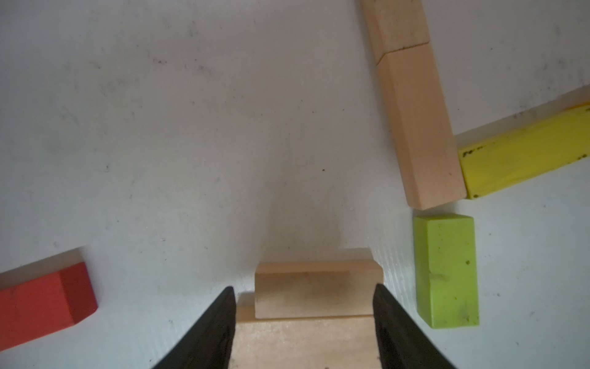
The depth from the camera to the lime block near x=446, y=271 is 12 centimetres.
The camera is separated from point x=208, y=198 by 13 centimetres.
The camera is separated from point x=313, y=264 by 13 centimetres.
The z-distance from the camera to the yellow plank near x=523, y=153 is 12 centimetres.
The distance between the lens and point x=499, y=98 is 14 centimetres.
